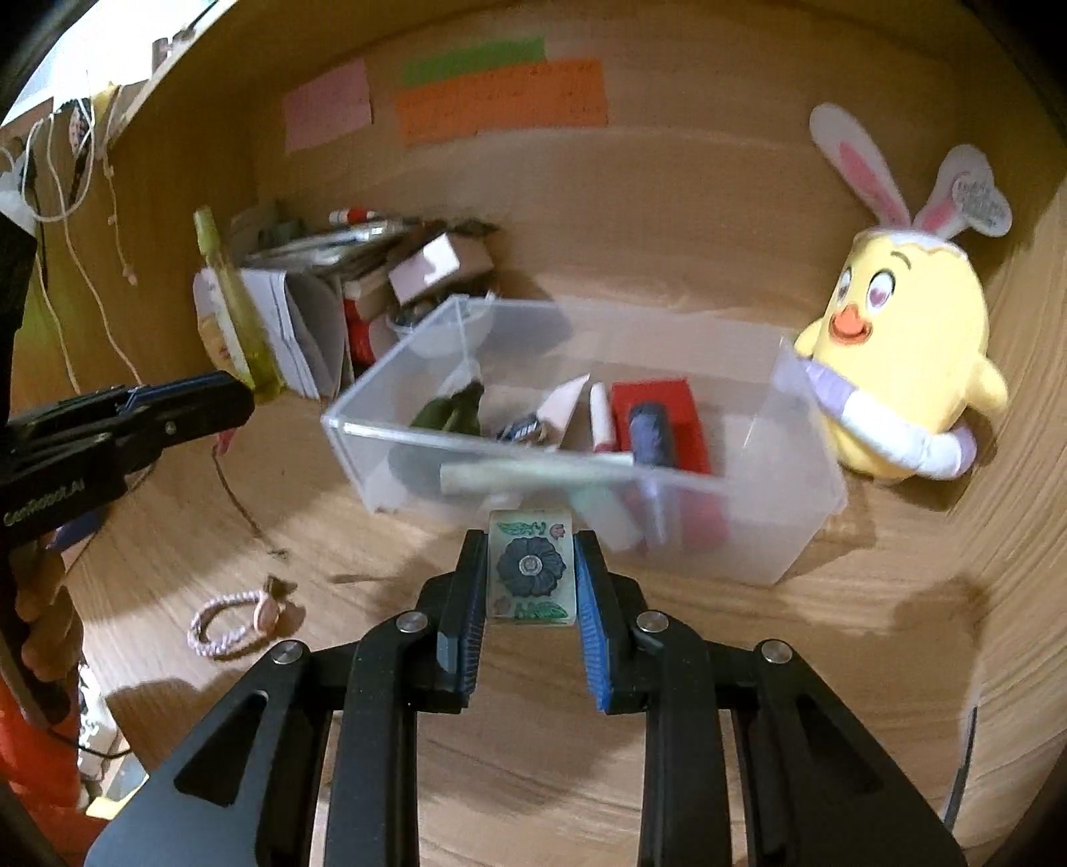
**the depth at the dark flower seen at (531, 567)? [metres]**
Its depth is about 0.110 m.

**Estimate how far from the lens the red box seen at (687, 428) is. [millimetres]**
The camera is 251 mm from the red box seen at (687, 428).

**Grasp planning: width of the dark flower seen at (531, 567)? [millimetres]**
I'd estimate 19 mm.

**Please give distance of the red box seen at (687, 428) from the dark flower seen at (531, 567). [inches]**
roughly 7.1 in

